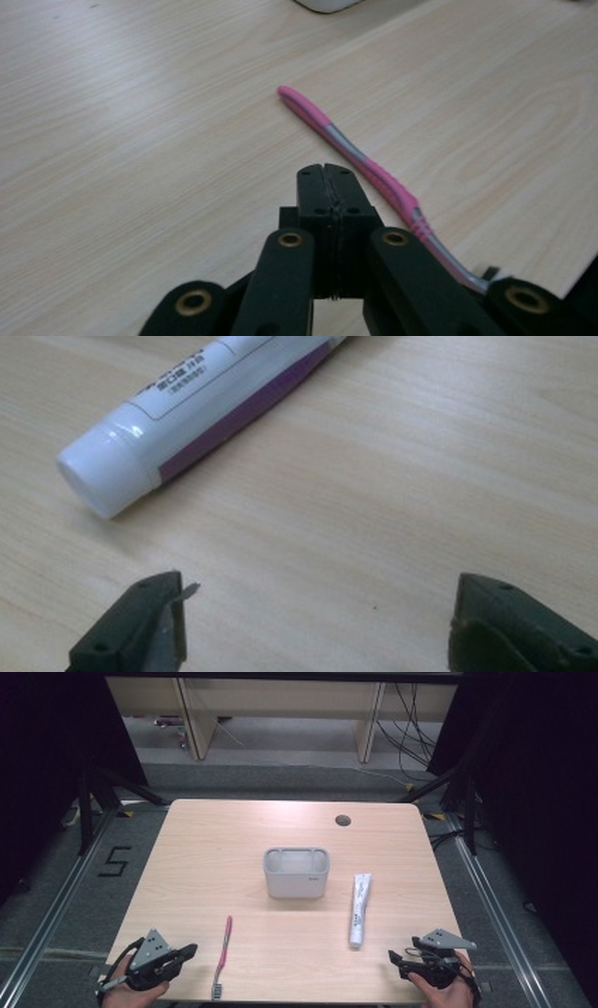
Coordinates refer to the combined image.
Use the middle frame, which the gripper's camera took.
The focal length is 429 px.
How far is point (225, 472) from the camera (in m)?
0.17
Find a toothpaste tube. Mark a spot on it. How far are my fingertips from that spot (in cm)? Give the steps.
Where the fingertips would meet: at (312, 594), depth ≈ 11.2 cm
Toothpaste tube: at (199, 402), depth ≈ 15.7 cm
Forward = object depth − fingertip depth = 15.7 − 11.2 = 4.5 cm
Right of the fingertips ≈ -3.8 cm
Down from the fingertips ≈ -6.9 cm
Total distance = √(forward² + right² + down²) = √(4.5² + (-3.8)² + (-6.9)²) = 9.1 cm
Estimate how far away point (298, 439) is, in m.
0.18
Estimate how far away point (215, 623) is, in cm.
14.1
